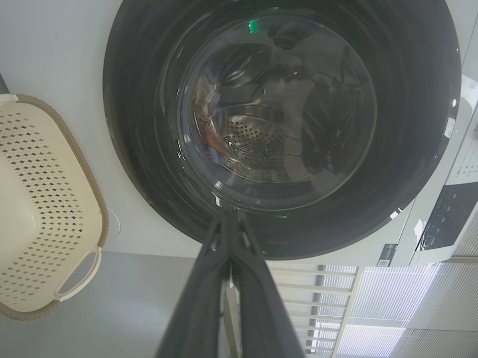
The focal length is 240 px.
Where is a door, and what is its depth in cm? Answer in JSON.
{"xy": [143, 163], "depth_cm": 39.4}
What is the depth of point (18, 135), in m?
0.377
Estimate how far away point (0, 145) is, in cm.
38.3
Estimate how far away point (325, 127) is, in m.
0.384
